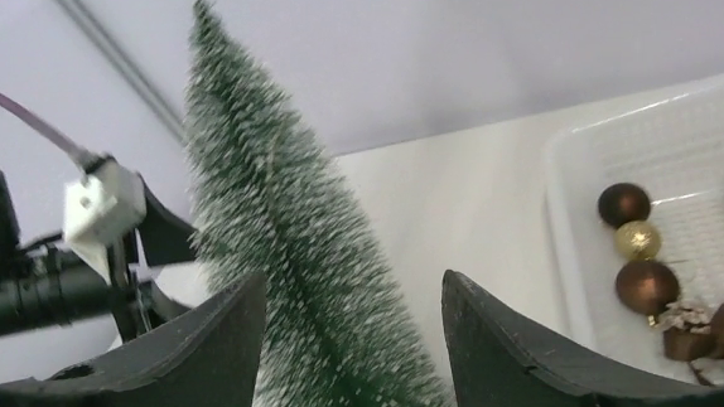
Compare the basket at pixel (680, 146) and the brown bauble at pixel (646, 285): which is nearer the fingertips?
=> The brown bauble.
Checking alignment with the gold glitter ball at pixel (637, 241): does the arm go left or right?
=> Right.
Compute the depth of the gold glitter ball at pixel (637, 241) in camera coordinates.
=> Around 43.6 cm.
